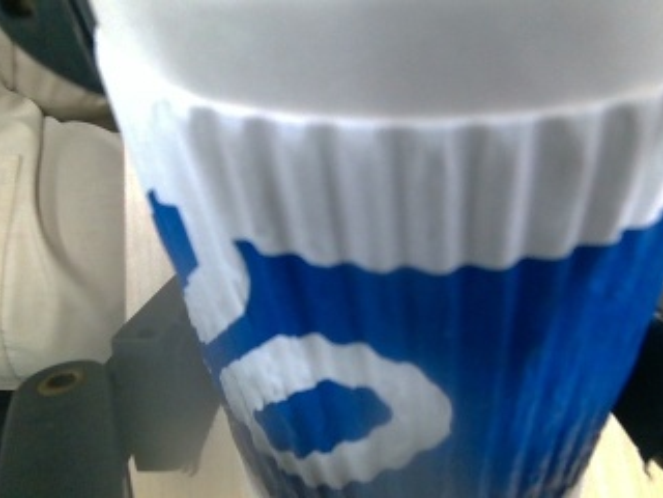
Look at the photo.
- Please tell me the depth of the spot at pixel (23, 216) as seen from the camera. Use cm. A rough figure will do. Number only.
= 28
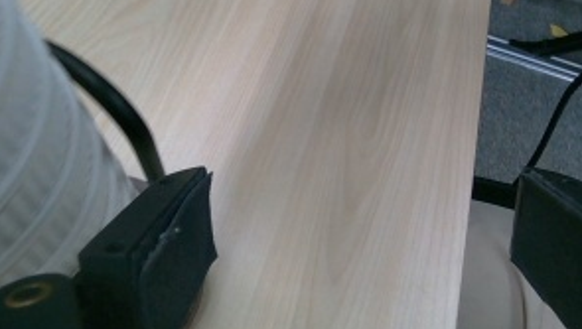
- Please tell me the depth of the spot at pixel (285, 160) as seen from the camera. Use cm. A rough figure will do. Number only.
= 26
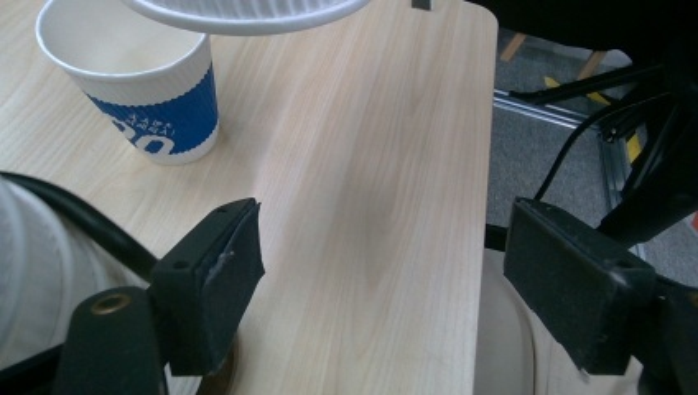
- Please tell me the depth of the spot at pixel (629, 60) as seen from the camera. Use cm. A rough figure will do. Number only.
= 126
